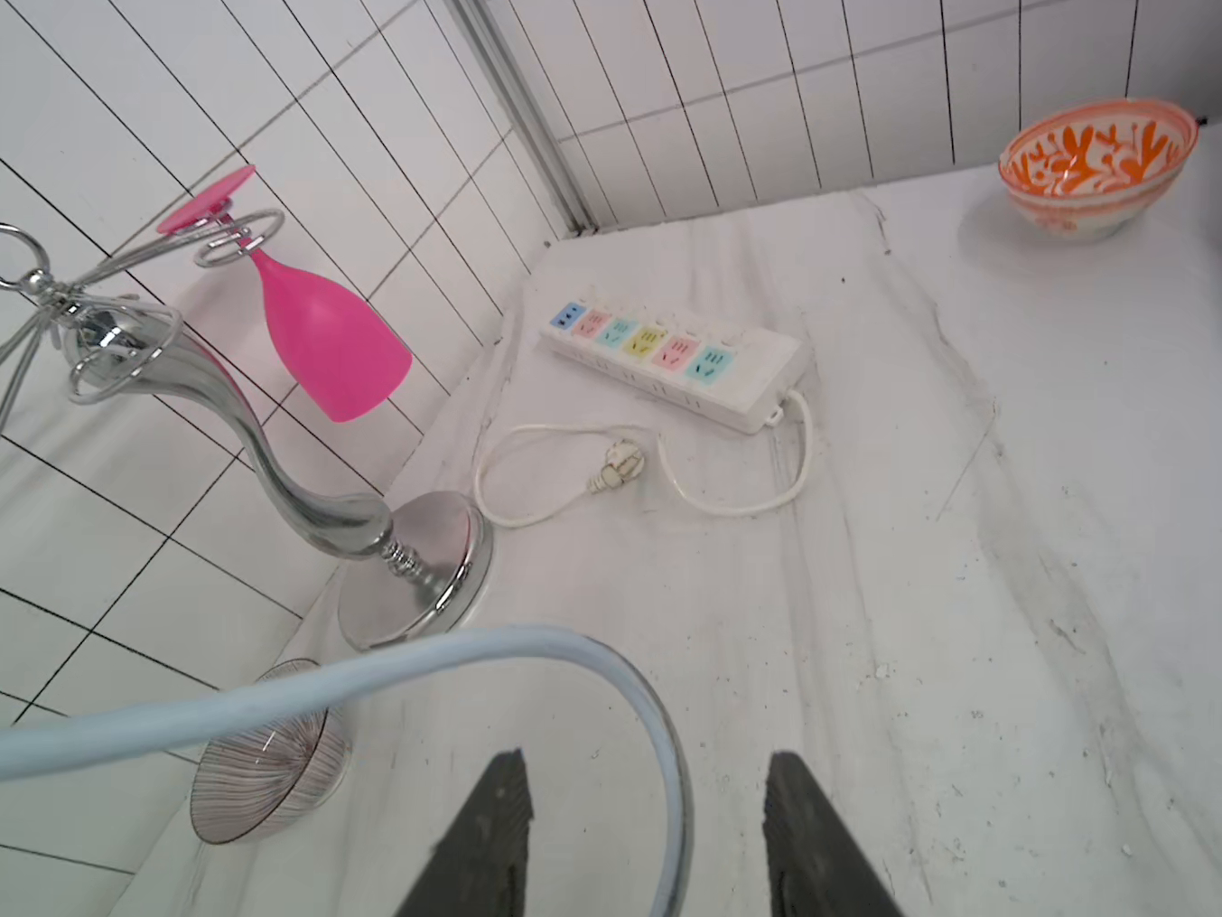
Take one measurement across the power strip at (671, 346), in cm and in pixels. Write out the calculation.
Actual span ≈ 8.3 cm
Opposite edges: (655, 395), (684, 310)
Span in the image = sqrt((684 - 655)^2 + (395 - 310)^2) = 90 px
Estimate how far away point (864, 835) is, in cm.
29.6
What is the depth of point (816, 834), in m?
0.076
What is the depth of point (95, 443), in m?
0.452
